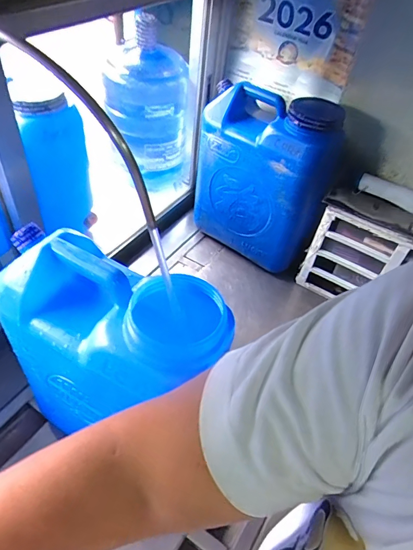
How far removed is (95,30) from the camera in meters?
1.086

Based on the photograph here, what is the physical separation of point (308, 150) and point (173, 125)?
1.714 feet

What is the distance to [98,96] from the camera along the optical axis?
3.884ft

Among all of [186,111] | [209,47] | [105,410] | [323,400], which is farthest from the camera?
[186,111]

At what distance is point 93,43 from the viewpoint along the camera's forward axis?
109.8 cm

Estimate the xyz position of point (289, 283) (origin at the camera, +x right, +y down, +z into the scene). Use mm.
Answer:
(236, 25, 1130)

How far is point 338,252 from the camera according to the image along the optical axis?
3.278ft

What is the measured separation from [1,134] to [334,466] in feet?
2.061

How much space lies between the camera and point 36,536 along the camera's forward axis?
256 mm

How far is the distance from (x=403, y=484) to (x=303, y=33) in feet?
3.275

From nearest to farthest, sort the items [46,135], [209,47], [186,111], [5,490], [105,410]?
[5,490] → [105,410] → [46,135] → [209,47] → [186,111]

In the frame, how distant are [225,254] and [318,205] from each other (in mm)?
313

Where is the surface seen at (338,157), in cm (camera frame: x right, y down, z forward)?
(31.2, -28.0, 93.8)

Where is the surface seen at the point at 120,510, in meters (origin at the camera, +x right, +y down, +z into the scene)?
(-0.058, 0.157, 0.264)

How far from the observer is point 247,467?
0.226 metres

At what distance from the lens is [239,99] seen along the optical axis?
0.959m

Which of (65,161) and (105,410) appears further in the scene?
(65,161)

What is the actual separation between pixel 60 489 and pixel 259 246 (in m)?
0.894

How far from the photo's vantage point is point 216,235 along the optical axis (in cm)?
116.8

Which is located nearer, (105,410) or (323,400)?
(323,400)

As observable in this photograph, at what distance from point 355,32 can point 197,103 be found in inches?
16.68

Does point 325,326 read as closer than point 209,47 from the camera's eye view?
Yes

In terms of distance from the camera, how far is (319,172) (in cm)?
95.0
